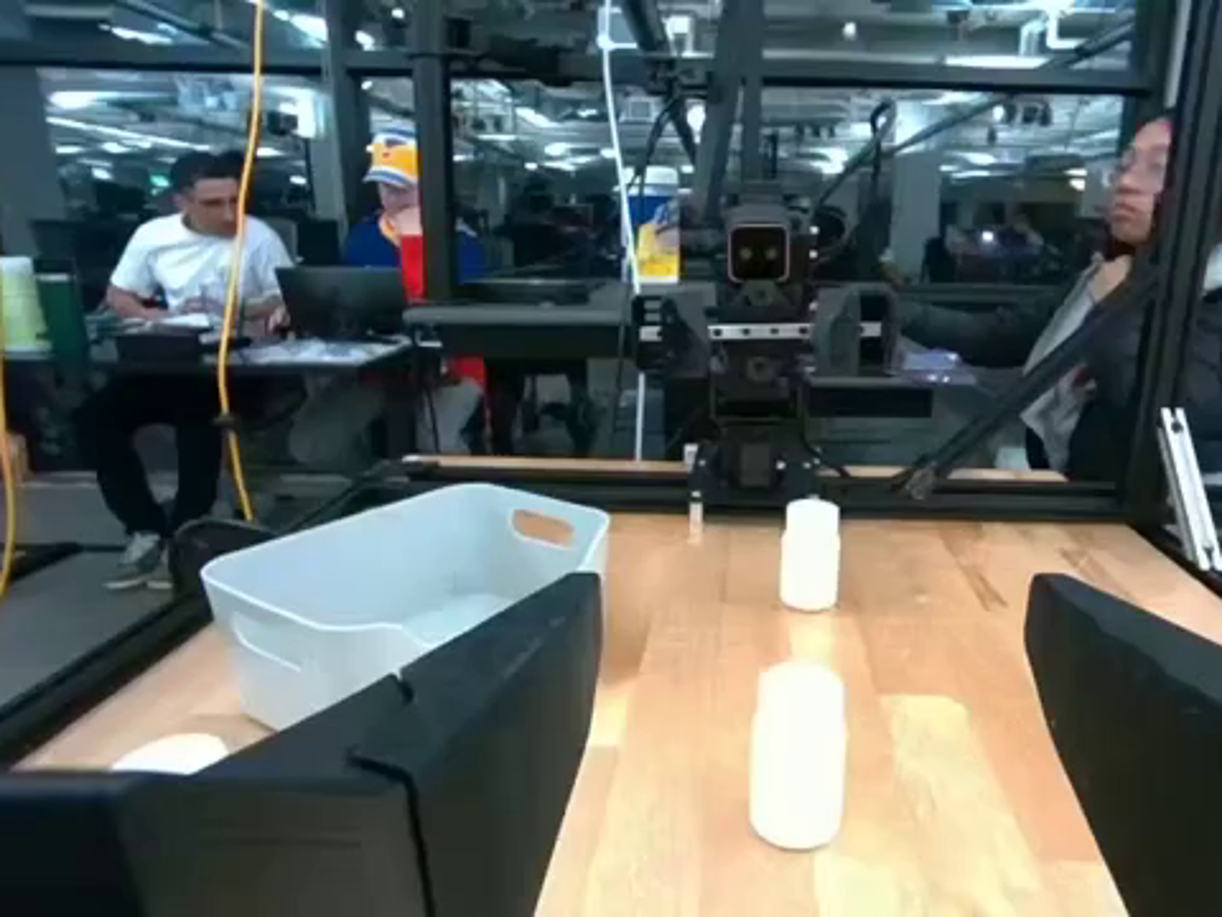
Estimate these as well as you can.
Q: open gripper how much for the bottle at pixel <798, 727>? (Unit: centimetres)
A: About 3.8 centimetres, judging by the image.
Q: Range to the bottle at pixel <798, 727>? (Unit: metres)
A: About 0.335 metres.
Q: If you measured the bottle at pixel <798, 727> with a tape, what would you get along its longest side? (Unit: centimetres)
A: around 7.8 centimetres
